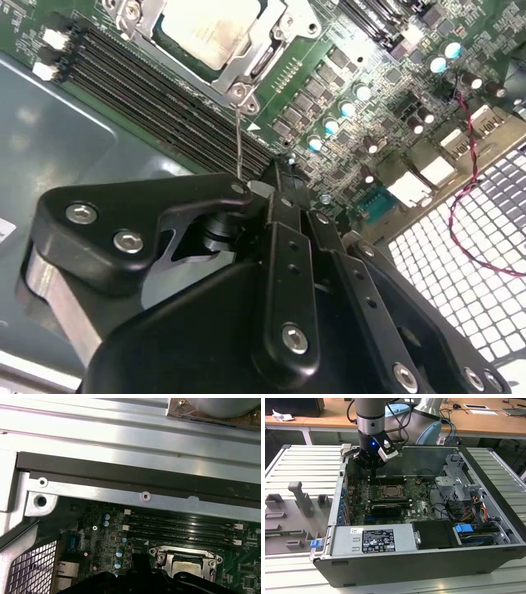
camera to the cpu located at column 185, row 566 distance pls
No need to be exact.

In camera coordinates, the cpu located at column 185, row 566 has a depth of 21 cm.

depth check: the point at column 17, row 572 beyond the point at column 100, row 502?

no

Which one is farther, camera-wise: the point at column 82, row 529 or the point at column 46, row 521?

Of the pair the point at column 82, row 529 and the point at column 46, row 521, the one farther out is the point at column 82, row 529.

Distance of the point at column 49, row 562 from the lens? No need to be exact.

The point at column 49, row 562 is at a depth of 17 cm.

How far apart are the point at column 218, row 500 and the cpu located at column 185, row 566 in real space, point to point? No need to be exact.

In the real scene, the point at column 218, row 500 and the cpu located at column 185, row 566 are separated by 17 cm, point to point.

